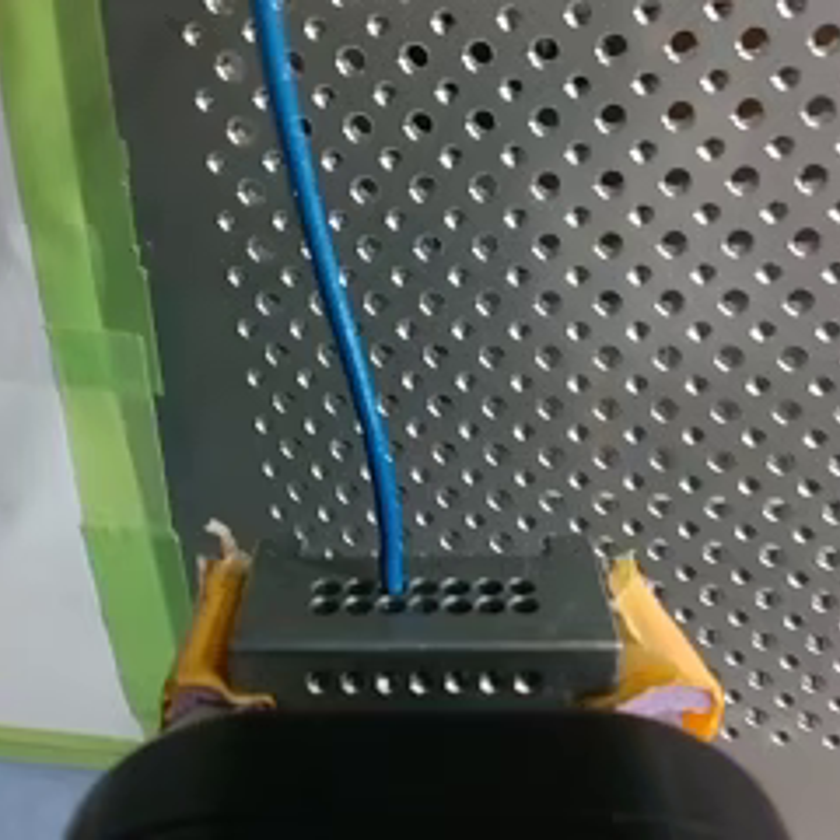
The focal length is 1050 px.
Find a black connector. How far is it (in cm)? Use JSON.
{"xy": [425, 652], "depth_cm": 11.0}
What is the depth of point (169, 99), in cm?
34.8
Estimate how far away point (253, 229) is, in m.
0.366
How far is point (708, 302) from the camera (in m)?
0.348
